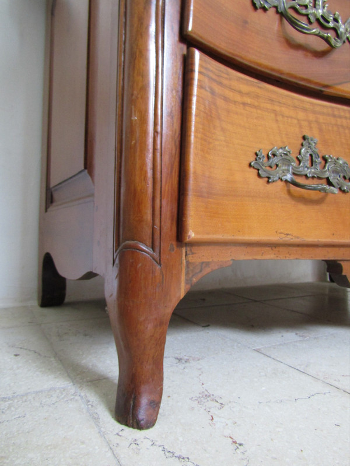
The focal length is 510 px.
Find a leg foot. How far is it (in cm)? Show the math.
Pixel: (139, 338)
Edges: (139, 252), (139, 429)
Apparent span = 429 - 252 = 177 px
True span: about 18.5 cm
Distance from the camera = focal length * true span / apparent span = 510 * 18.5 / 177 = 53.3 cm
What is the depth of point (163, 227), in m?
0.541
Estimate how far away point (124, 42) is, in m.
0.546
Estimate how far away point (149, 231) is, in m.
0.535
